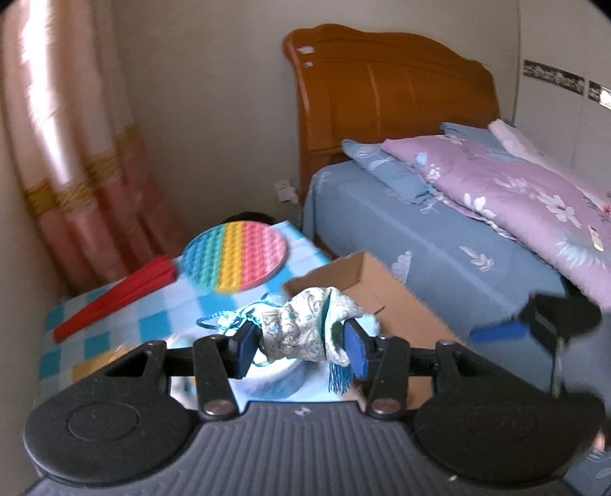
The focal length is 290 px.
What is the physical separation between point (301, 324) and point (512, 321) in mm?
183

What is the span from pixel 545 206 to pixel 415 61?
105.8 cm

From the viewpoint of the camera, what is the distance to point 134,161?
2.553 ft

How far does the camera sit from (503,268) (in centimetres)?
62.6

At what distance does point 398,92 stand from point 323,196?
69.0 centimetres

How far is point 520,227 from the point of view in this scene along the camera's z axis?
0.643 meters

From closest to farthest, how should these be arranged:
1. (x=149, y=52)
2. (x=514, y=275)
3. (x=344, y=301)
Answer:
(x=344, y=301), (x=514, y=275), (x=149, y=52)

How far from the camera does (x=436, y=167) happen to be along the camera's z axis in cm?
86.1

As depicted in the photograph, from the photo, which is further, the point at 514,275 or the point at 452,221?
the point at 452,221

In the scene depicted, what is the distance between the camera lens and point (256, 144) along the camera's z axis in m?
1.169

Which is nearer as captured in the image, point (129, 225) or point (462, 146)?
point (129, 225)

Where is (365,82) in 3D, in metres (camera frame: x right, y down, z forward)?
(0.279, -0.781, 1.082)

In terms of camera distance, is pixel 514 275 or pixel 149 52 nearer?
pixel 514 275

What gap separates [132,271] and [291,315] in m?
0.639

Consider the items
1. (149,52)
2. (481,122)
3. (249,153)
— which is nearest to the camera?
(149,52)

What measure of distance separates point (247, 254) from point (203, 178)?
0.768m

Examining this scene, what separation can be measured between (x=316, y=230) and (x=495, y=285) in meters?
0.810

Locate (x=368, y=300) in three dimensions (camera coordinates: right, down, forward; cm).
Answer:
(9.8, 6.6, 41.6)

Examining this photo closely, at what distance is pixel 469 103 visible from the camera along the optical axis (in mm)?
1415

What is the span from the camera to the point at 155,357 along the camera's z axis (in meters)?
0.082

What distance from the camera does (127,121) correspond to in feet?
2.333

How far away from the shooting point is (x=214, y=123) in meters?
1.028

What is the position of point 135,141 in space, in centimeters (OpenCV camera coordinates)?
(-58.1, -40.0, 80.3)
